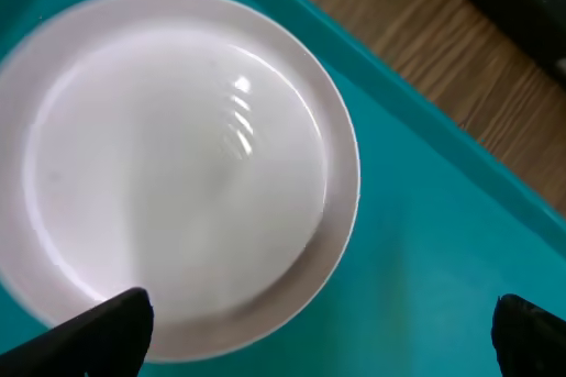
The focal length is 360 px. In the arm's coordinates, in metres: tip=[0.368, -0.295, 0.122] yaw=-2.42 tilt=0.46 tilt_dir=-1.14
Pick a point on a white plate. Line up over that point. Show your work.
White plate: at (165, 166)
Spot straight below the gripper: (294, 238)
Offset right in the image ≈ -0.071 m
Offset up in the image ≈ 0.039 m
Image right, in the arm's axes = (cos(yaw), sin(yaw)) = (cos(-2.42), sin(-2.42)) = (-0.751, -0.661)
Image up, in the arm's axes = (-sin(yaw), cos(yaw)) = (0.661, -0.751)
Move = offset right × image right + offset up × image up = -0.071 × (-0.751, -0.661) + 0.039 × (0.661, -0.751) = (0.079, 0.018) m
Goal = tip + move = (0.368, -0.295) + (0.079, 0.018) = (0.447, -0.277) m
Length of the move = √(0.079² + 0.018²) = 0.081 m
Lined up before the move (within 0.02 m)? 0.081 ≥ 0.02, so no
